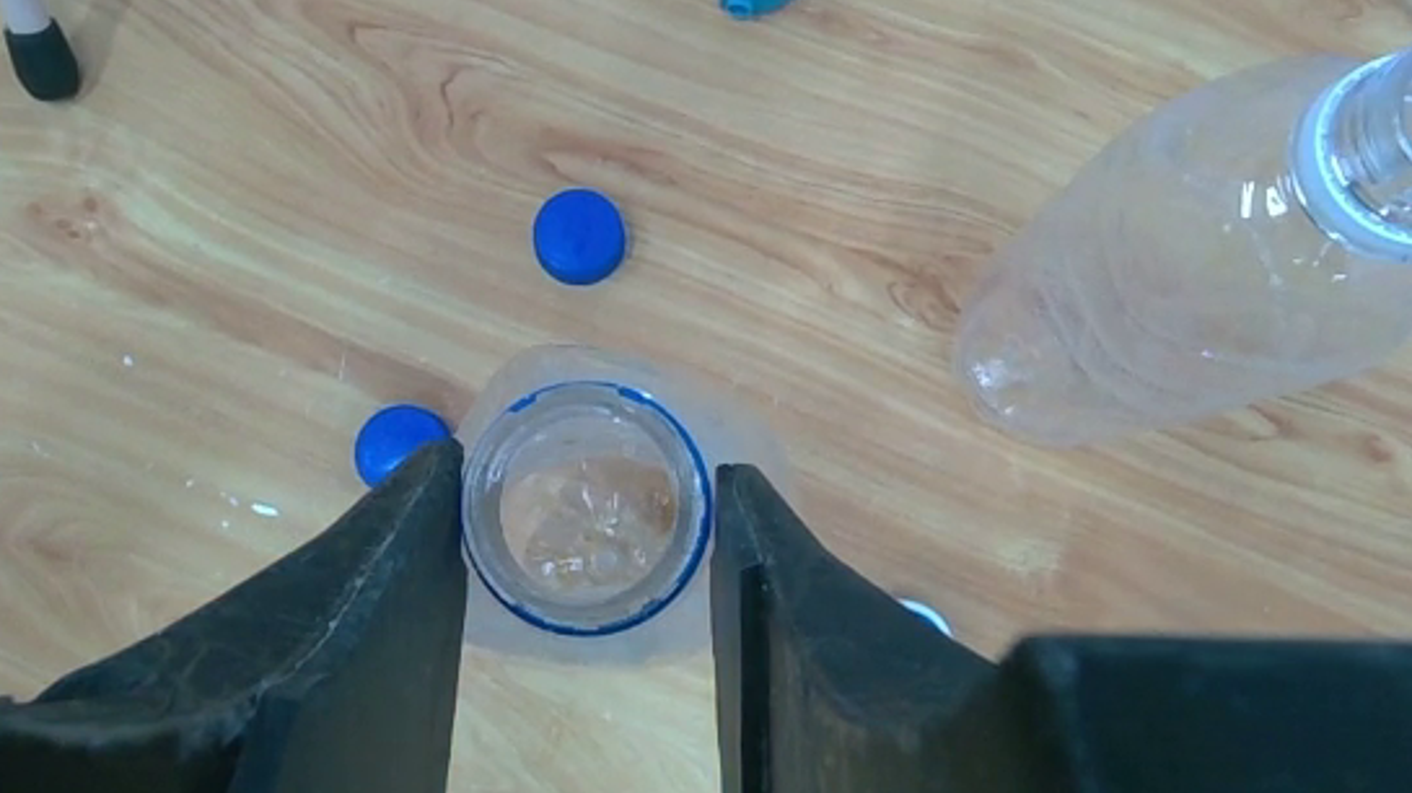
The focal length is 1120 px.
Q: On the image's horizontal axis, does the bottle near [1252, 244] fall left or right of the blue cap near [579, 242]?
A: right
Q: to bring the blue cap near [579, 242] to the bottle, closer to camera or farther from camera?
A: closer
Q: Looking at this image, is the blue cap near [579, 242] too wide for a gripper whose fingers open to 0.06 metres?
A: no
